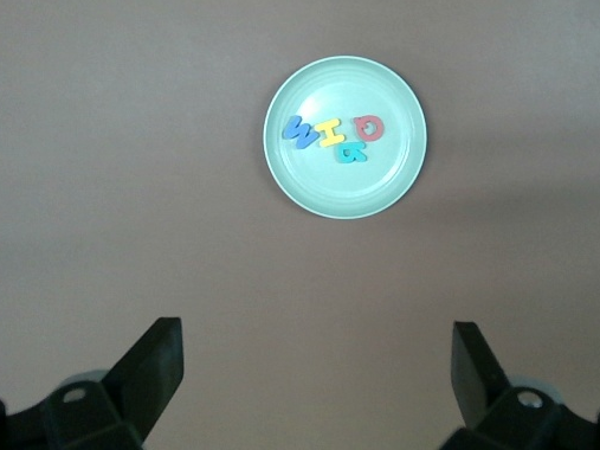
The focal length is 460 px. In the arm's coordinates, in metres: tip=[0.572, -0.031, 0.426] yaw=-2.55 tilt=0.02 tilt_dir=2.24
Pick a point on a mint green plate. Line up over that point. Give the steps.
Mint green plate: at (347, 171)
Where the gripper would land: (338, 184)
Gap right in the image ≈ 0.010 m
Gap up in the image ≈ 0.017 m
Image right, in the arm's axes = (cos(yaw), sin(yaw)) = (cos(-2.55), sin(-2.55)) = (-0.830, -0.558)
Image up, in the arm's axes = (-sin(yaw), cos(yaw)) = (0.558, -0.830)
Move = gap right * image right + gap up * image up = 0.010 * (-0.830, -0.558) + 0.017 * (0.558, -0.830) = (0.001, -0.020) m
Goal = tip + move = (0.572, -0.031) + (0.001, -0.020) = (0.573, -0.051) m
Length of the move = sqrt(0.001^2 + (-0.020)^2) = 0.02002 m
Lined up before moving (within 0.02 m)? 0.02002 >= 0.02, so no
